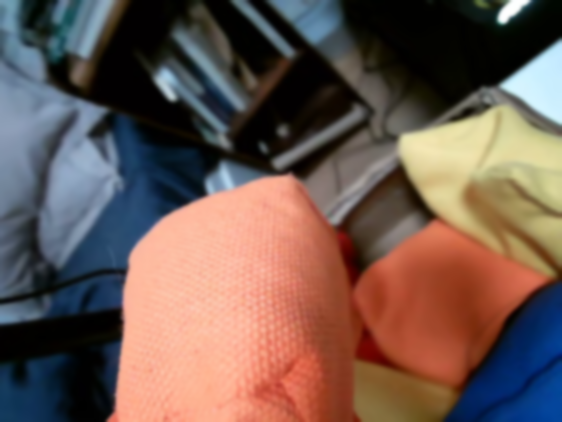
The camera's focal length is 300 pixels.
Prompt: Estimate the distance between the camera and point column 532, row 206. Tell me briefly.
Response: Estimated at 0.094 meters.

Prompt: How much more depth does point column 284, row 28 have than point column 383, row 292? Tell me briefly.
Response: Looks like 0.355 meters.

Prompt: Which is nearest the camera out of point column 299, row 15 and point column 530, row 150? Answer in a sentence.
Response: Point column 530, row 150 is closest.

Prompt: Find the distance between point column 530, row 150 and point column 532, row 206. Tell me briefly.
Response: Just about 0.024 meters.

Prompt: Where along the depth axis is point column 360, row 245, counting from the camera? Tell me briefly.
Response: Approximately 0.197 meters.

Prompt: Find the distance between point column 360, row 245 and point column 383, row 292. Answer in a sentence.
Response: They're about 0.057 meters apart.

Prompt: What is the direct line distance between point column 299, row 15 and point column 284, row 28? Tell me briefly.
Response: 0.195 meters

